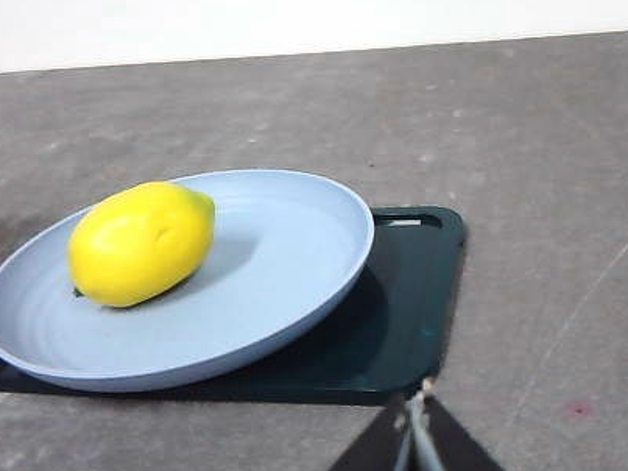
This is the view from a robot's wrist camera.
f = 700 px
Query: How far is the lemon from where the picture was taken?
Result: 34.4 centimeters
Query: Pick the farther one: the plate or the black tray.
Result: the plate
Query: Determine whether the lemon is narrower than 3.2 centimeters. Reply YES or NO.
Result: NO
